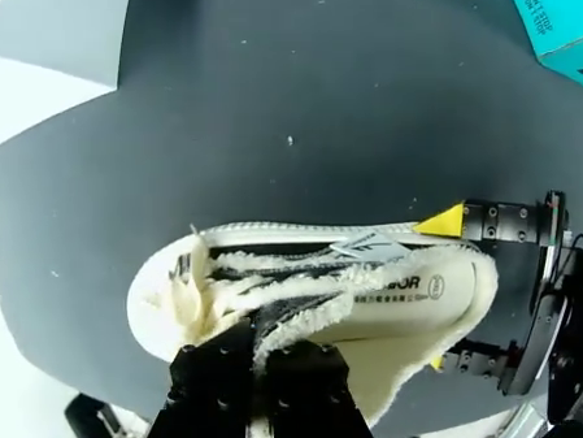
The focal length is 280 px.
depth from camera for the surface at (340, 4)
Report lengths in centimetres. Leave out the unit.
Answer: 16.3
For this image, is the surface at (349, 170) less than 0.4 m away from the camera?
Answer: Yep.
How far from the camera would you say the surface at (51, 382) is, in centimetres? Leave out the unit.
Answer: 89.8
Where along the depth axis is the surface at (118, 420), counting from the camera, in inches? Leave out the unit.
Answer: 51.8
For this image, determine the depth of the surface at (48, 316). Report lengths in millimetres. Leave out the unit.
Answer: 244
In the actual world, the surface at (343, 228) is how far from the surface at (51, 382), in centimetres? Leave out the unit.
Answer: 182.3
